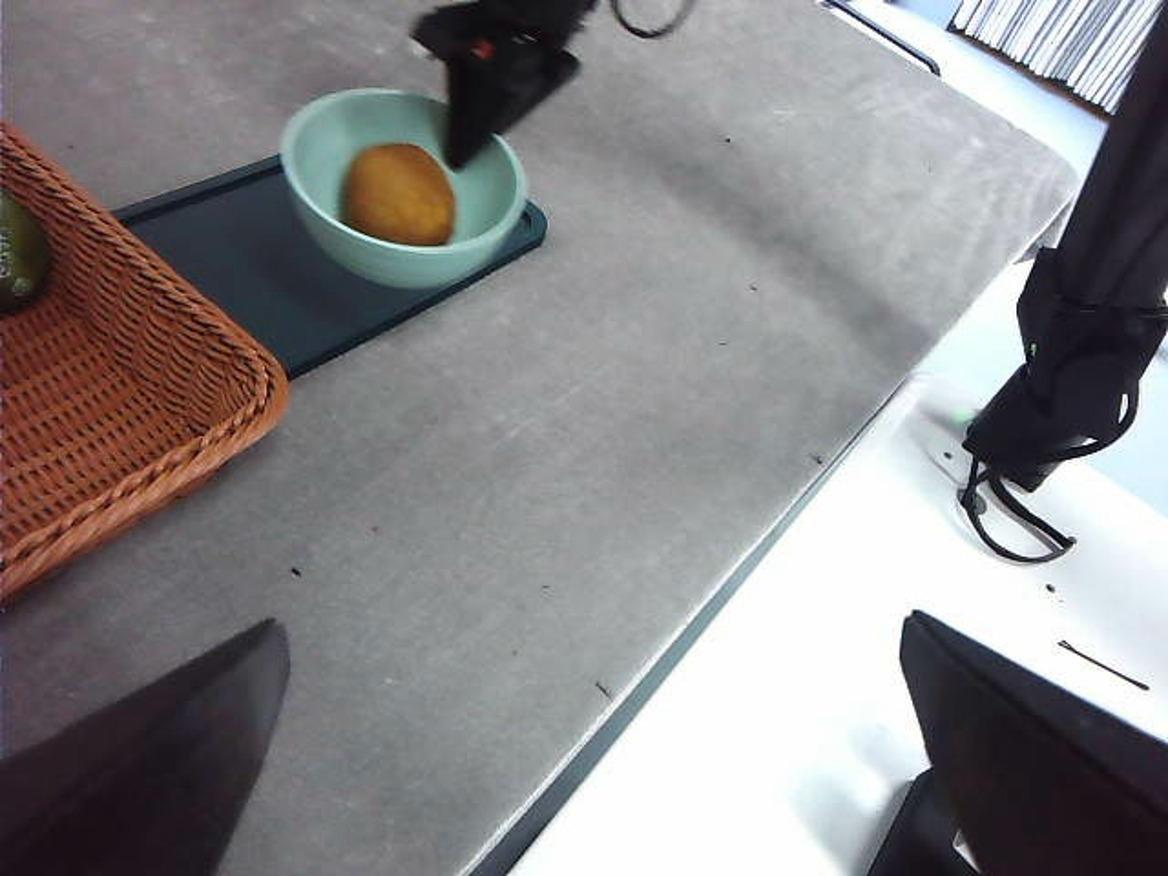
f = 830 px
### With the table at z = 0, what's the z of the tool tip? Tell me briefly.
I'd estimate 264 millimetres.

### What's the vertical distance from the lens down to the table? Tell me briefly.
It's 375 millimetres up.

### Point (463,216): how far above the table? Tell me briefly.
Its height is 43 millimetres.

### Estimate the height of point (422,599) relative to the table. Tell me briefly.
Its height is 0 millimetres.

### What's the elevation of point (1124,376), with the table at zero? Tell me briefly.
It's 113 millimetres up.

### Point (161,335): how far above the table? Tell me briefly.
Its height is 43 millimetres.

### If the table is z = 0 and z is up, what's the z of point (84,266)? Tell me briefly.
Its height is 41 millimetres.

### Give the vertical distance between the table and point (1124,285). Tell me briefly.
It's 155 millimetres up.

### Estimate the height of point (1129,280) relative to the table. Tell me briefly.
Its height is 158 millimetres.

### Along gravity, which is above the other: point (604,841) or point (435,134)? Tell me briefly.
It's point (435,134).

